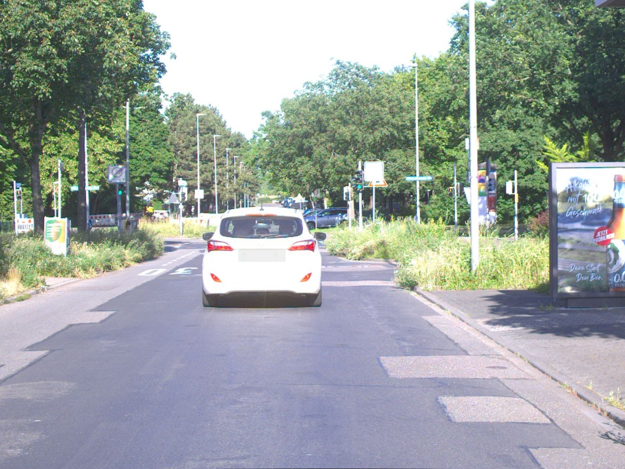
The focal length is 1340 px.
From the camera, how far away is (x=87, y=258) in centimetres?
3134

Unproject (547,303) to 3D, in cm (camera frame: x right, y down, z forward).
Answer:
(342, 100, 1948)

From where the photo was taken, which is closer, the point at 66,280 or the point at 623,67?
the point at 66,280

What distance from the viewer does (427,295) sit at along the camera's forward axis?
22.8 m

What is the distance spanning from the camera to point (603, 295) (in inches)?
727

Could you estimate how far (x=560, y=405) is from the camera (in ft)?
34.8

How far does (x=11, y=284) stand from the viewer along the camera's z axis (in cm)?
2408

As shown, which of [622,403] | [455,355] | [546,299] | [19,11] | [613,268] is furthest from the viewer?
[19,11]

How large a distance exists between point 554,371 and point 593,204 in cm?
642

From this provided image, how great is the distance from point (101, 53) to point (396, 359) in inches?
888

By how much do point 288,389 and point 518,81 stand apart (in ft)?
166

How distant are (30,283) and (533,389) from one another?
14.8m

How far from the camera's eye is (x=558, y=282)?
22.3m

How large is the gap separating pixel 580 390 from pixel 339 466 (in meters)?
3.92

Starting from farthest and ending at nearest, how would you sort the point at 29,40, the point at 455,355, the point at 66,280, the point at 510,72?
1. the point at 510,72
2. the point at 29,40
3. the point at 66,280
4. the point at 455,355

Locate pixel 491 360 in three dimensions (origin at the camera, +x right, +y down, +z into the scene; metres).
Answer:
(1.80, 1.25, 13.39)

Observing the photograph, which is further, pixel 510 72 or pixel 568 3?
pixel 568 3

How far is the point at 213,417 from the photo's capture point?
974 cm

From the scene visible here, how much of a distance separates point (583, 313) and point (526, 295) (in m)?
3.55

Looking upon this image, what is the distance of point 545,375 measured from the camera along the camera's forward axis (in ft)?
40.6

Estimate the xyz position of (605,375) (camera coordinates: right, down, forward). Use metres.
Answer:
(2.62, 1.26, 11.97)

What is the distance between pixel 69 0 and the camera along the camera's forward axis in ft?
103

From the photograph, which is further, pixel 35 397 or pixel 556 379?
pixel 556 379
